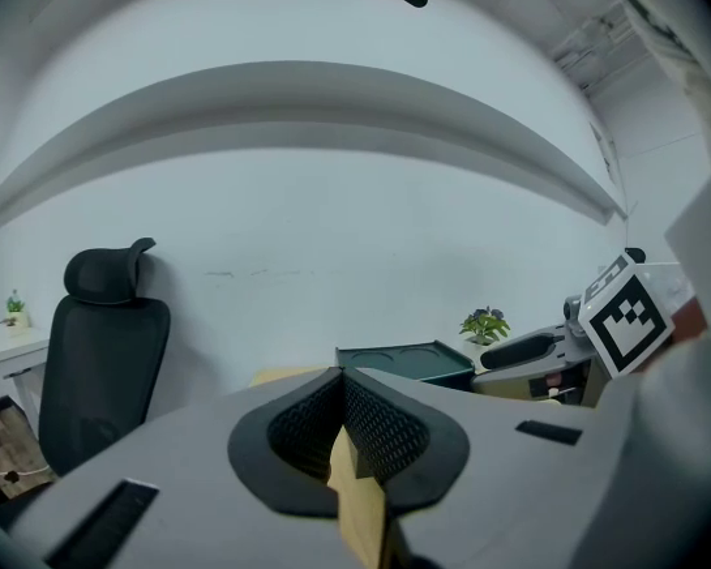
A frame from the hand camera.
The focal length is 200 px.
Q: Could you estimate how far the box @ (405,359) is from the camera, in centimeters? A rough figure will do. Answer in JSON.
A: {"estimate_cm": 39}
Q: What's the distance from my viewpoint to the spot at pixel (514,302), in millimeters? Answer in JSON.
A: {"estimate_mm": 659}
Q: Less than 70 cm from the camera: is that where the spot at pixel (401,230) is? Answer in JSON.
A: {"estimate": true}
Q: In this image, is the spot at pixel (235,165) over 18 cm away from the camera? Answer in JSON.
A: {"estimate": true}
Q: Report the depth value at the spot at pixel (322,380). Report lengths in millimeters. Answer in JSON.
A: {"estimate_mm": 95}
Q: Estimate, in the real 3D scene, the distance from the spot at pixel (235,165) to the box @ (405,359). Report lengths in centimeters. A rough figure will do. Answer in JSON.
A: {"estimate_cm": 64}
